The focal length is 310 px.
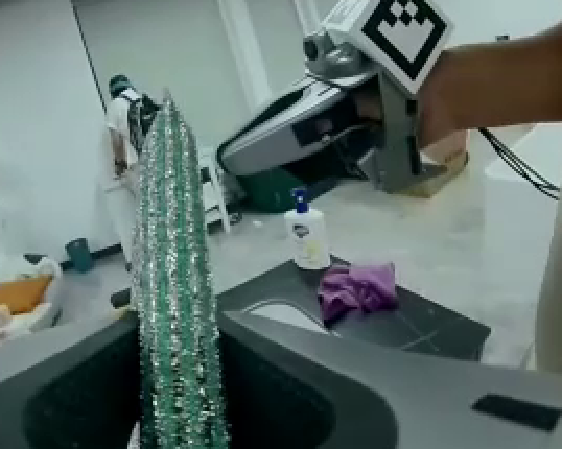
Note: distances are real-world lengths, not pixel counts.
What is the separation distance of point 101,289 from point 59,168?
117.5 centimetres

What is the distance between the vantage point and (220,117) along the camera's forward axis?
3116 mm

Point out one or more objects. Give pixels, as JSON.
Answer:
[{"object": "scrubber", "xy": [176, 243]}]

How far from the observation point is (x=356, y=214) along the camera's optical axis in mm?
2807

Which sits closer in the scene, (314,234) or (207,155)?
(314,234)

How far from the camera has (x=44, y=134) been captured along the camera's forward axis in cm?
214.2

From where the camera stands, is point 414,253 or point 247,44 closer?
point 414,253

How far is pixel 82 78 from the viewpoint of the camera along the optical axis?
219.9 cm

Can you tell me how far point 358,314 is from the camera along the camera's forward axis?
609mm

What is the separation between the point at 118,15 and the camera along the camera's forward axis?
2.277 meters

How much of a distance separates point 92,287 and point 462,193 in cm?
316.6

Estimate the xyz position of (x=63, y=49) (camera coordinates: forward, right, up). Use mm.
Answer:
(2029, -1844, 1535)

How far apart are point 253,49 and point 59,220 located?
2.642m

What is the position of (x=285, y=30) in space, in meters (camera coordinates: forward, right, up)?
(3.221, 0.163, 2.154)

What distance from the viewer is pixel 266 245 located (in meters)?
2.537

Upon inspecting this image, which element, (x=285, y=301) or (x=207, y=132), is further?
(x=207, y=132)

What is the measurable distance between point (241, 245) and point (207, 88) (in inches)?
64.63

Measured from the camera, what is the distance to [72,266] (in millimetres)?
2487
